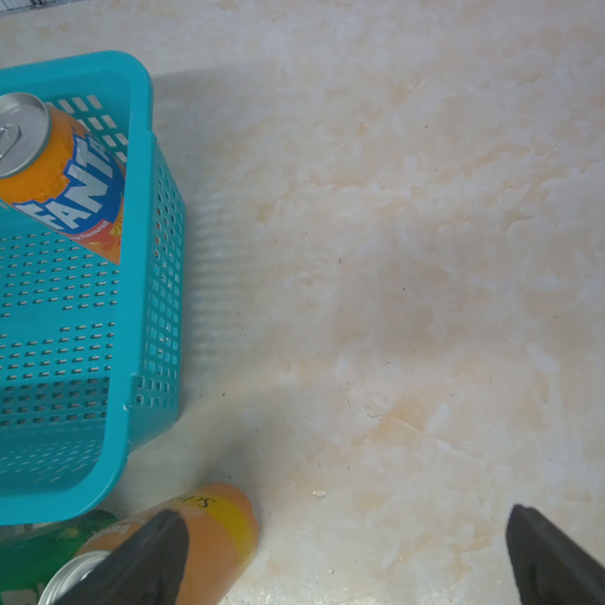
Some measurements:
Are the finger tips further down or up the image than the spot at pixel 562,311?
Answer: down
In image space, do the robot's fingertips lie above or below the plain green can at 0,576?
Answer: above
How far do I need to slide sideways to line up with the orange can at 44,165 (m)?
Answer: left 0.177 metres
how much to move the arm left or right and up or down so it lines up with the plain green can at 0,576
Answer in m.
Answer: left 0.182 metres / down 0.101 metres
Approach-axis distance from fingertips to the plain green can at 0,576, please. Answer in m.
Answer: 0.037 metres
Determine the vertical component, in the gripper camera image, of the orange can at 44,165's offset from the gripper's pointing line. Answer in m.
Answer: up 0.075 metres
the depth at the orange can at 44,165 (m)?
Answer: 0.195 metres
